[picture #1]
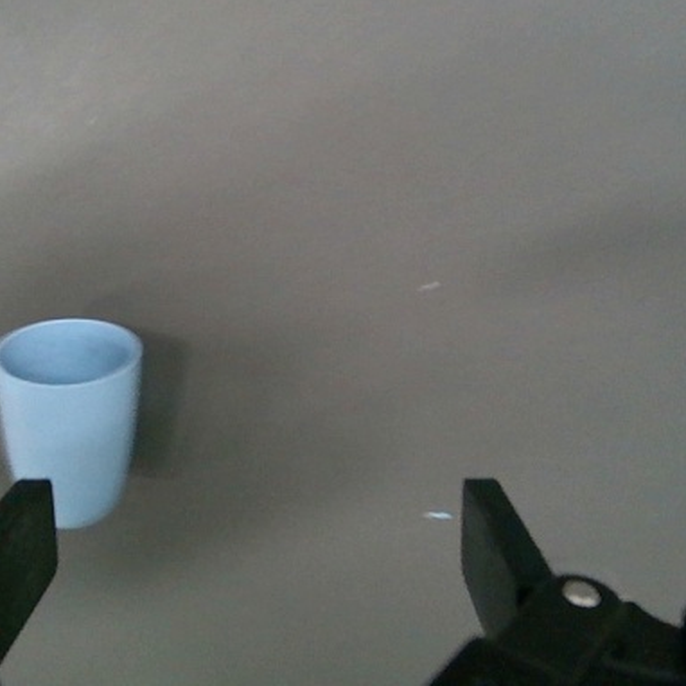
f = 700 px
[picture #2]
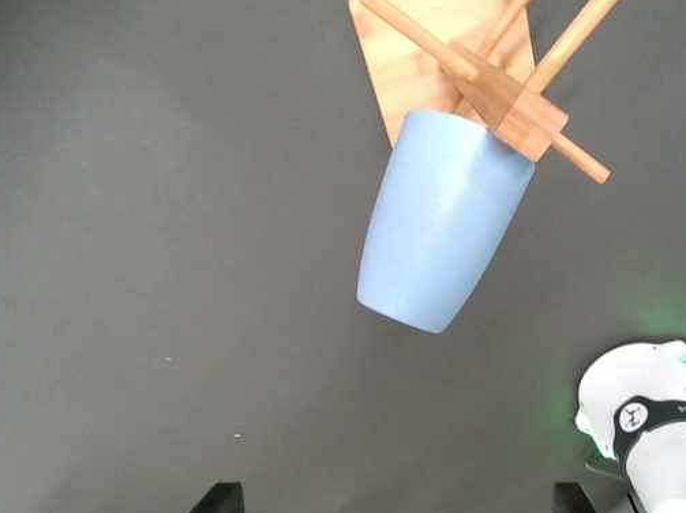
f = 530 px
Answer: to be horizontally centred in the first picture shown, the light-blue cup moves right.
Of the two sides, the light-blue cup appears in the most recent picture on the right.
